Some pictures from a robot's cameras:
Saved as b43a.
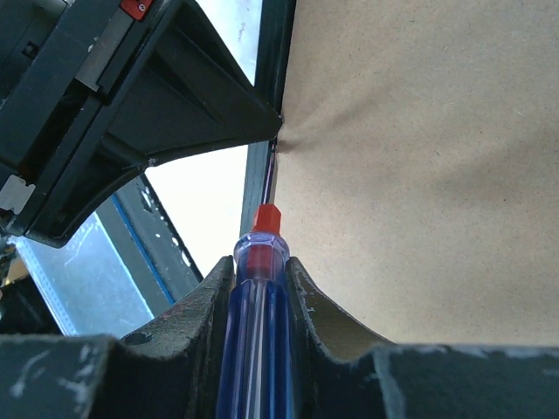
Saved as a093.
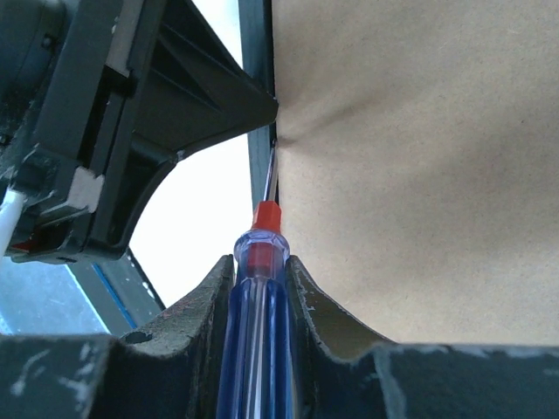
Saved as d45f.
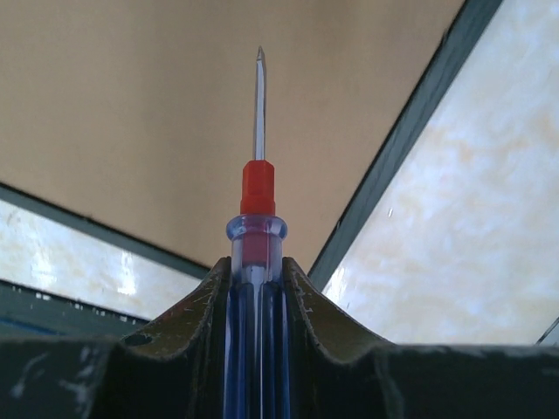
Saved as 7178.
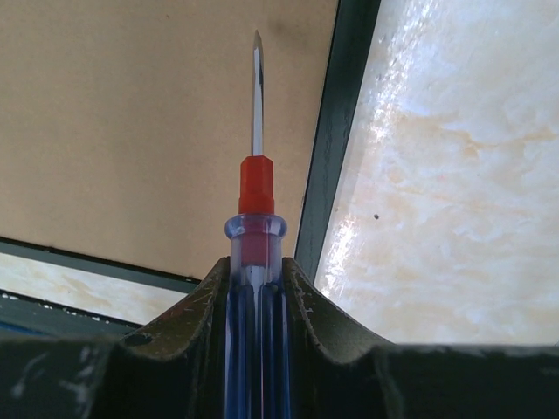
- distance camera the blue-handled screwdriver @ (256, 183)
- about 5.2 in
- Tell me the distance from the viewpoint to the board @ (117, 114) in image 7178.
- about 8.3 in
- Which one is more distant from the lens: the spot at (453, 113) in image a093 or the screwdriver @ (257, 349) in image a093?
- the spot at (453, 113) in image a093
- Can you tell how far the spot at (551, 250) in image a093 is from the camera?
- about 6.2 in
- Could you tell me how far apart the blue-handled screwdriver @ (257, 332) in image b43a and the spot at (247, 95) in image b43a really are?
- about 4.4 in
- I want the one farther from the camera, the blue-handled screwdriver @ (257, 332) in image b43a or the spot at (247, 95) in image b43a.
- the spot at (247, 95) in image b43a
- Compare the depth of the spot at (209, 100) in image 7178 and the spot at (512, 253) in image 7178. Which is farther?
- the spot at (512, 253) in image 7178
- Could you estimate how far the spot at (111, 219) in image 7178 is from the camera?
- about 10.6 in
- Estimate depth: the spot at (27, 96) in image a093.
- about 3.8 in
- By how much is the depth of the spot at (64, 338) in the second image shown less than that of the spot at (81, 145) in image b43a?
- 3.3 in
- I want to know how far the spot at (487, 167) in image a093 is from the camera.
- about 6.2 in
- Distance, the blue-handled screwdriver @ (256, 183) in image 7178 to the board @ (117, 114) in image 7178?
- about 4.8 in
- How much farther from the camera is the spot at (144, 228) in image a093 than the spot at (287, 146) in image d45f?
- 2.5 in
